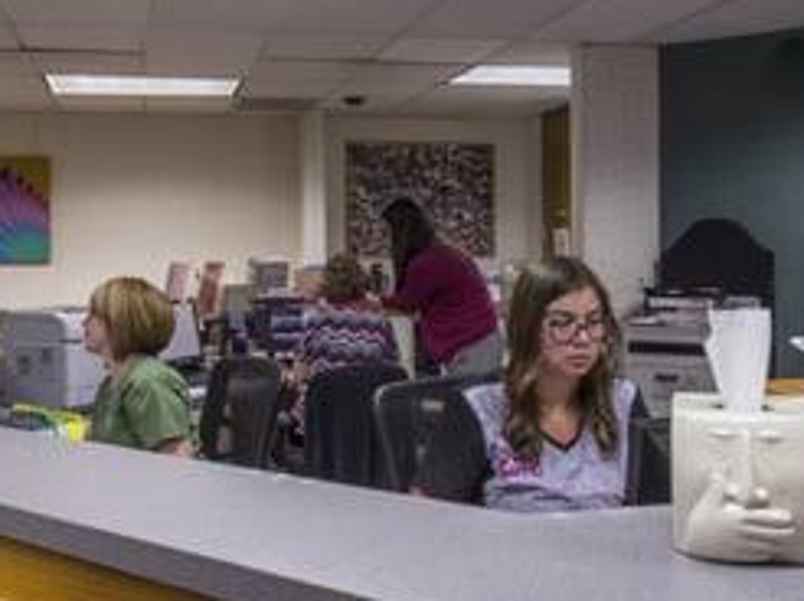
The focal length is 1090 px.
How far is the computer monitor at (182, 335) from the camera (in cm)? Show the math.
Endpoints: (190, 305), (176, 366)
Actual size: about 35.8 cm
Size in pixels = sqrt((190 - 176)^2 + (366 - 305)^2) = 63 px
Depth = focal length * actual size / size in pixels = 1090 * 35.8 / 63 = 619.4 cm
